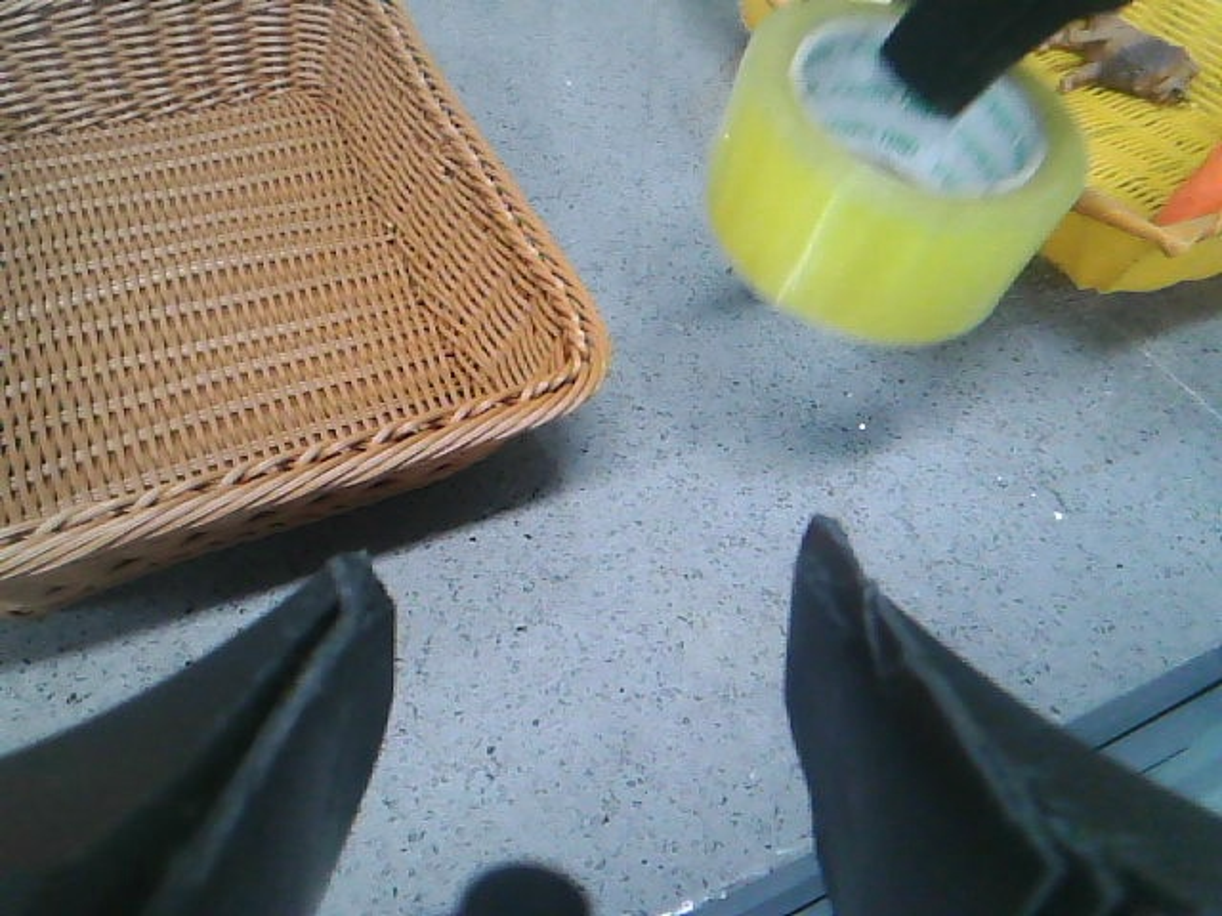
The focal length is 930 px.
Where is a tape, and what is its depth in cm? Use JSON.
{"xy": [884, 218], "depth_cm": 25.4}
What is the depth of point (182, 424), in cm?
34.3
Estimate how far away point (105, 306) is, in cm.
38.3
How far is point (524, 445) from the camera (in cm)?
36.5
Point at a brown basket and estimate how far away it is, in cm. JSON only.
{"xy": [291, 300], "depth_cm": 39.2}
